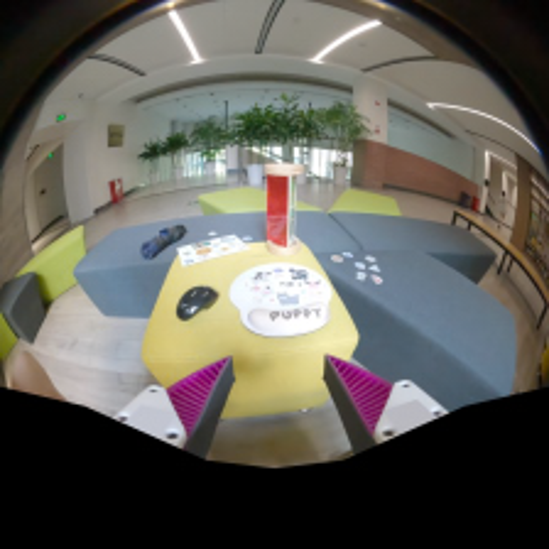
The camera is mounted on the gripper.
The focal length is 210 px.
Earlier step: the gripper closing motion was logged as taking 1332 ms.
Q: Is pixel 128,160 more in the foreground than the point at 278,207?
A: no
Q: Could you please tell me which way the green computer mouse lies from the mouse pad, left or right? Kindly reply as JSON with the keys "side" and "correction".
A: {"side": "left", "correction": "The computer mouse is black, not green."}
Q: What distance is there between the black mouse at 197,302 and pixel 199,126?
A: approximately 267.2 in
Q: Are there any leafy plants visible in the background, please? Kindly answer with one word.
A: Yes
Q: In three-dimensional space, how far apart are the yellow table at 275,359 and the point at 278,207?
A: approximately 15.2 in
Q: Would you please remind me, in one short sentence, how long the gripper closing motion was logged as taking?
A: The gripper closing motion was logged as taking 1332 ms.
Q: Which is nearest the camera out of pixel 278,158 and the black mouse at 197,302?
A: the black mouse at 197,302
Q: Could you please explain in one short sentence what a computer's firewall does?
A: A firewall monitors network traffic and blocks connections that its rules do not allow.
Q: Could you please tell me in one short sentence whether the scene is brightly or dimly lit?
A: The scene is brightly lit.
